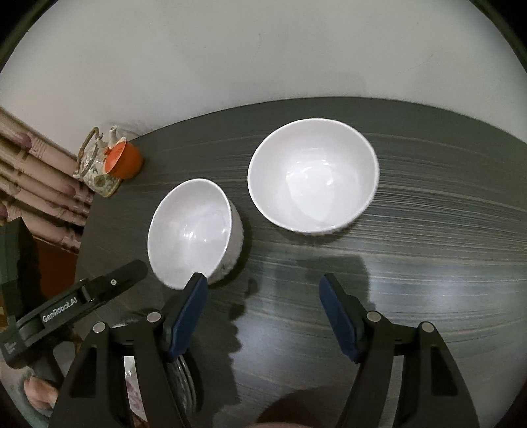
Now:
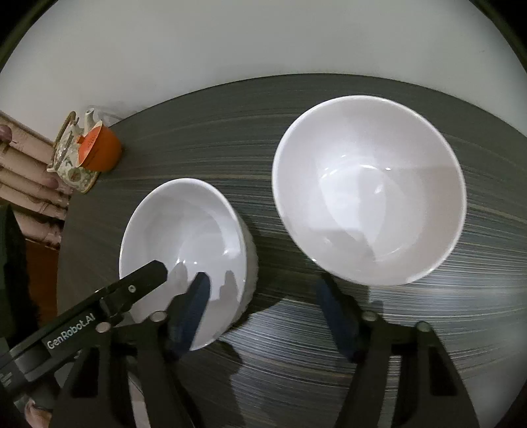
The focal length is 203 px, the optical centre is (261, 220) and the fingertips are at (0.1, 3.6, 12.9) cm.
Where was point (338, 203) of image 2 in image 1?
[300, 193]
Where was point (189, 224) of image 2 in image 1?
[199, 211]
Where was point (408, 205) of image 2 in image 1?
[350, 191]
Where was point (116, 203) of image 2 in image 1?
[137, 204]
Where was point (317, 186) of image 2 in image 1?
[283, 183]
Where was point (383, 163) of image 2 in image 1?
[332, 164]
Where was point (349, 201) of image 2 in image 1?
[308, 191]
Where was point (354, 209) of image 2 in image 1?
[312, 197]
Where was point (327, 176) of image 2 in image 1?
[291, 175]
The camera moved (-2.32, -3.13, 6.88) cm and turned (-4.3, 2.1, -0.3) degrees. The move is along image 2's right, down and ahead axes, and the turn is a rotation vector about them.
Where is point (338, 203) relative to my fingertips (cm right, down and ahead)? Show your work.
In image 1: (300, 193)
Lens distortion: too large to triangulate
Depth: about 14.1 cm
Right of the camera: about 5.7 cm
Down from the camera: about -1.2 cm
From the fingertips = (right, down, depth) - fingertips = (5.7, -1.2, 14.1) - (0.1, 3.6, 12.9) = (5.6, -4.8, 1.2) cm
Between the fingers? no
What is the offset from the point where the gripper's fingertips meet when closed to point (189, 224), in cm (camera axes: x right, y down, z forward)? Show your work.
In image 1: (199, 211)
Lens distortion: small
Without the rotation = (199, 211) rotated by (4.3, -2.1, 0.3) degrees = (190, 195)
Parallax in y = 195 - 224 = -29 px
Pixels from centre = 195 - 220 = -25 px
Depth = (focal length * move down - pixels from centre * move ahead) / parallax = (203 * (-3.13) - (-25) * 6.88) / (-29) = (-635.39 - (-172)) / (-29) = -463.39 / (-29) = 16.0 cm
Right of the camera: about -5.9 cm
Down from the camera: about 0.3 cm
From the fingertips = (right, down, depth) - fingertips = (-5.9, 0.3, 16.0) - (0.1, 3.6, 12.9) = (-6.0, -3.3, 3.1) cm
Between the fingers? no
